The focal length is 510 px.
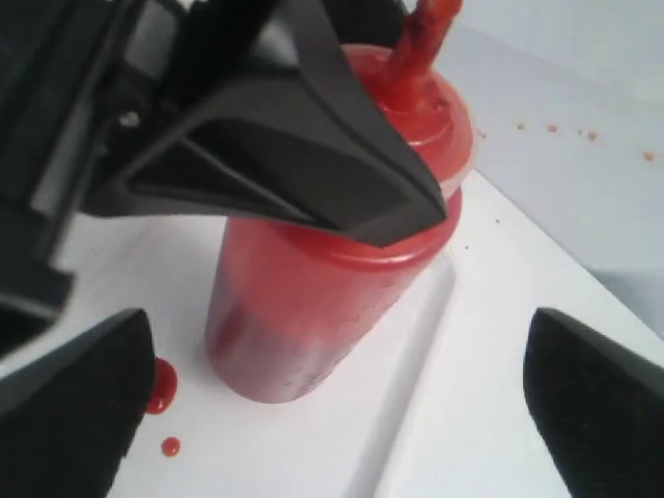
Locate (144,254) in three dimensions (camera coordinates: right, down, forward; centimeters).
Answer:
(-11.0, 1.6, 30.4)

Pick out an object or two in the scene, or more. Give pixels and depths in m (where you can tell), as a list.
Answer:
- tray (280, 447): 0.272 m
- red sauce (162, 385)
- bottle (312, 301)

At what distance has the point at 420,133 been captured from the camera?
0.417ft

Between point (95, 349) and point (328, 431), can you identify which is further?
point (328, 431)

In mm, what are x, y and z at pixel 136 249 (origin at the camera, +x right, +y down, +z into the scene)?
(-115, 13, 304)

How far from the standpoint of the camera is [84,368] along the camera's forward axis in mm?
91

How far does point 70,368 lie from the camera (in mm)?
87

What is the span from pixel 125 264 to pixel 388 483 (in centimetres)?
19.2

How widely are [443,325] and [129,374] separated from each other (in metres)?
0.282

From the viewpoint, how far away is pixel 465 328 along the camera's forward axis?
0.367 meters

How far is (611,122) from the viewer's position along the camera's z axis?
0.382 metres

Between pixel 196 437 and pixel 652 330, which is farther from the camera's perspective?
pixel 652 330

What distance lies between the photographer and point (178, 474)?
9.76 inches

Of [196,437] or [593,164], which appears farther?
[593,164]

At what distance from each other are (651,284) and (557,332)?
1.291 feet

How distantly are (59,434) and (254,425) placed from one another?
20.3 cm

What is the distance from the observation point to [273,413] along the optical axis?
0.280 m

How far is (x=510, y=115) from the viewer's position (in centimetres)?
43.0
